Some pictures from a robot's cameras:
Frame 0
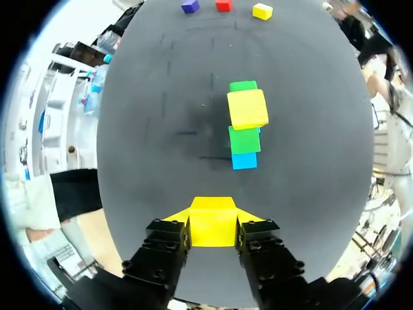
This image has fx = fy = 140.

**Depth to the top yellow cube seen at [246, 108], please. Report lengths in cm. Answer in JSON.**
{"answer_cm": 10.4}

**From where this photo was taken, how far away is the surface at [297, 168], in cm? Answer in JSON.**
{"answer_cm": 18.1}

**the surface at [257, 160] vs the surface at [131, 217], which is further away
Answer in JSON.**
{"answer": "surface at [131, 217]"}

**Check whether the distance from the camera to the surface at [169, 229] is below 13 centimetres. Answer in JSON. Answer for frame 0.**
{"answer": true}

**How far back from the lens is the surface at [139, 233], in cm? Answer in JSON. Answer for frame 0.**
{"answer_cm": 24.7}

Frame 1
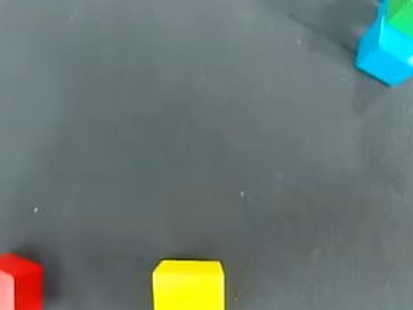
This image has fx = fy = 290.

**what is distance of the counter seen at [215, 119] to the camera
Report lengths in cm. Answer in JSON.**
{"answer_cm": 15.3}

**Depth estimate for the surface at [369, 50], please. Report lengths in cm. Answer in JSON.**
{"answer_cm": 14.2}

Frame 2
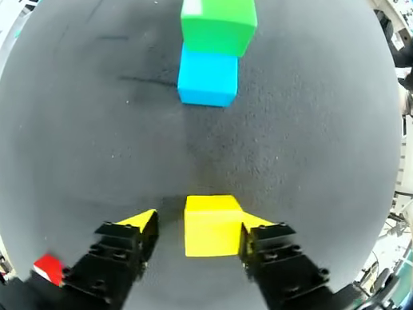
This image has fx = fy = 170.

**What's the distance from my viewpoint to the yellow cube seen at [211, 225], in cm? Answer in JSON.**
{"answer_cm": 8.4}

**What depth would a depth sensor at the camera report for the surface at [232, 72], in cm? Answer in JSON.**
{"answer_cm": 7.9}

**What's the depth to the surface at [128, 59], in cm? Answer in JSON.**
{"answer_cm": 10.3}

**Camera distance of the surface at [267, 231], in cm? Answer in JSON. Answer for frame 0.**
{"answer_cm": 6.5}

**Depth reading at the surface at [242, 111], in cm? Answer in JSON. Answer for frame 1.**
{"answer_cm": 15.4}

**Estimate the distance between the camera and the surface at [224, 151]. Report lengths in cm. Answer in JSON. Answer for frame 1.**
{"answer_cm": 15.0}

